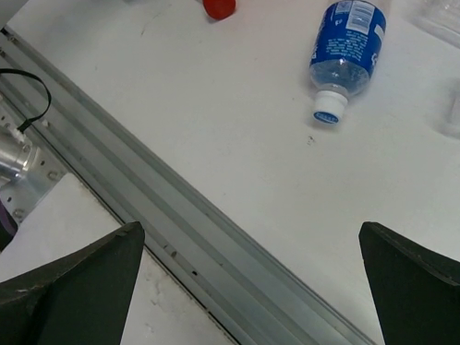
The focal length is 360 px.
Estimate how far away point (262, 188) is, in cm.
37.1
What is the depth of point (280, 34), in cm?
43.4
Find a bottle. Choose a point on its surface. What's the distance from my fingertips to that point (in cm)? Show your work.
Where the fingertips would meet: at (249, 231), depth ~ 14.9 cm
Bottle: at (347, 46), depth ~ 33.6 cm
Ahead = object depth - fingertip depth = 33.6 - 14.9 = 18.7 cm
Right of the fingertips ~ 8.8 cm
Down from the fingertips ~ -14.2 cm
Distance = sqrt(ahead**2 + right**2 + down**2) = sqrt(18.7**2 + 8.8**2 + (-14.2)**2) = 25.1 cm
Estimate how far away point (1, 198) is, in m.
0.447
